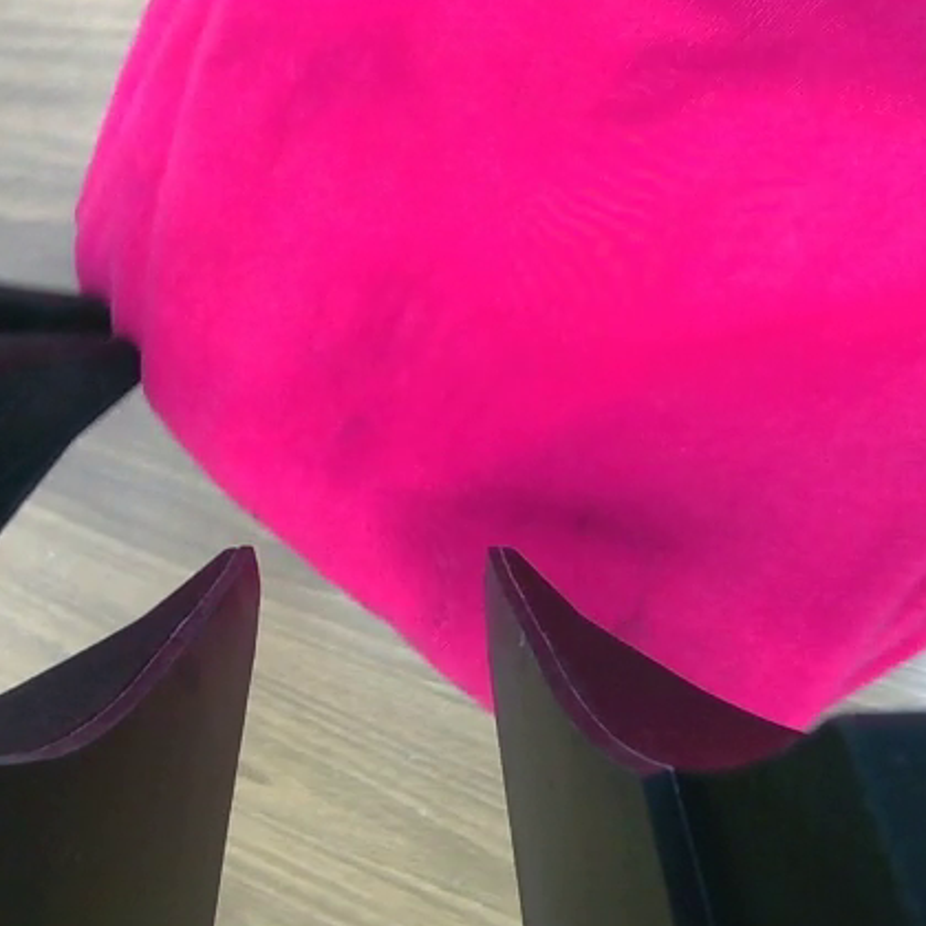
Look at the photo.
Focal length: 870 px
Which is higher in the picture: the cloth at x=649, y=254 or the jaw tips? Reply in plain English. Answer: In the picture, the cloth at x=649, y=254 appears higher than the jaw tips.
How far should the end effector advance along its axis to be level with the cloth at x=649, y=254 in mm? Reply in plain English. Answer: Along the gripper's pointing direction, the cloth lies ahead of the fingertips by 50 millimetres.
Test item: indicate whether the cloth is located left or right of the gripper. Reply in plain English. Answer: Relative to the end effector, the cloth falls on the right.
